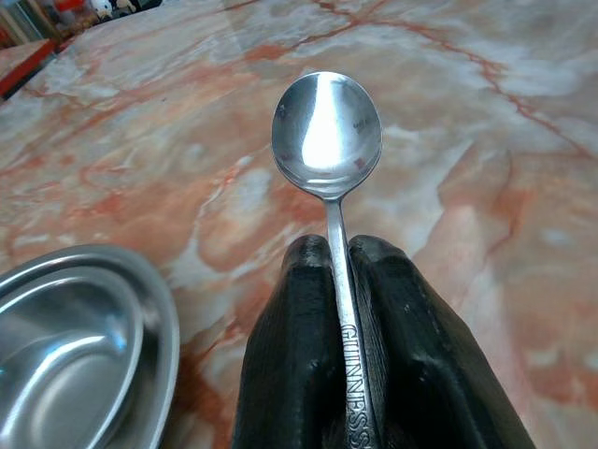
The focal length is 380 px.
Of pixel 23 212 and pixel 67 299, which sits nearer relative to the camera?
pixel 67 299

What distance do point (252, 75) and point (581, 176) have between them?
0.339 meters

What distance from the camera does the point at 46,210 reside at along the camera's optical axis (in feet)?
1.154

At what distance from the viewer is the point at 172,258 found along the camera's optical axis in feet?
0.875

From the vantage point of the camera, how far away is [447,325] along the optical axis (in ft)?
0.208

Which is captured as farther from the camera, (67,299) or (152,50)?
(152,50)

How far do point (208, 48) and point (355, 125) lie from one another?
0.486 metres

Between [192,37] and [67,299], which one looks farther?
[192,37]

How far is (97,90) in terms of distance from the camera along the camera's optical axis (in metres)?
0.543

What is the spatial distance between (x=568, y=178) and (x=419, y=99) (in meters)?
0.135

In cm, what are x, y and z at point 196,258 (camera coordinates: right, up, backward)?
(-6.7, -2.7, -26.0)

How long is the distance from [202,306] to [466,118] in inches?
9.31

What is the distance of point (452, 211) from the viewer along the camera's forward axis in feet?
0.751

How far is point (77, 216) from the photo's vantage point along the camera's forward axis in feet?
1.089

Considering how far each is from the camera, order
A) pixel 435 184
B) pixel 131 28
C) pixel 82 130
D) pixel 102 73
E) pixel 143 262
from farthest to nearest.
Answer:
pixel 131 28 > pixel 102 73 > pixel 82 130 > pixel 435 184 > pixel 143 262

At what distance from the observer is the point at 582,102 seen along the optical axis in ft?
0.875

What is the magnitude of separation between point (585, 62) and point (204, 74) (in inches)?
15.55

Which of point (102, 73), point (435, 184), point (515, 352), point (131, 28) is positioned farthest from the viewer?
point (131, 28)

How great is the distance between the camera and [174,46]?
23.29 inches

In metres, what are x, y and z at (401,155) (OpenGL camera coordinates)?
(0.080, 0.047, -0.276)

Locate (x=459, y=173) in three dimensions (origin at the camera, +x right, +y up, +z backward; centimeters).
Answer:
(11.1, 3.1, -25.0)

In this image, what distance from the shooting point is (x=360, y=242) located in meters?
0.096

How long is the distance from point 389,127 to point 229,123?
0.160 m
